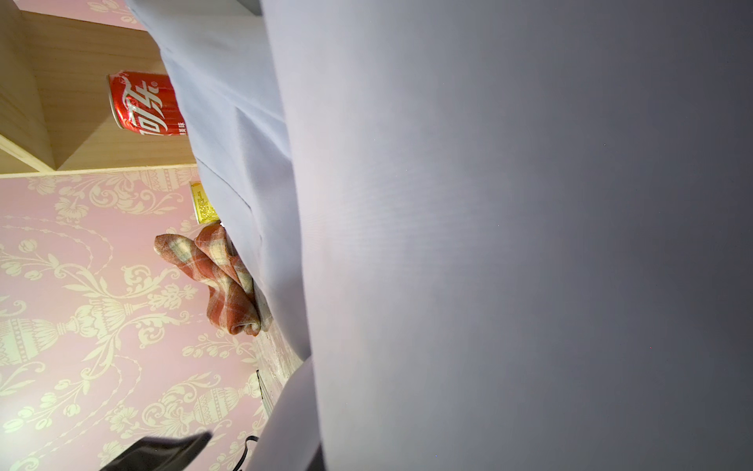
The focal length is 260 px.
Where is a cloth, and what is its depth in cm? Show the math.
Location: (231, 309)
Endpoints: (171, 234), (249, 333)
Size in pixels = √((249 - 171)² + (333 - 234)²) = 126 px
True size ≈ 24.0 cm
Depth = focal length × true size / size in pixels = 260 × 24.0 / 126 = 49.5 cm
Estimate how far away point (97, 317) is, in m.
0.567
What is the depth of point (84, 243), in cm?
55.8
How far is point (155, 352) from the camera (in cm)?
61.9
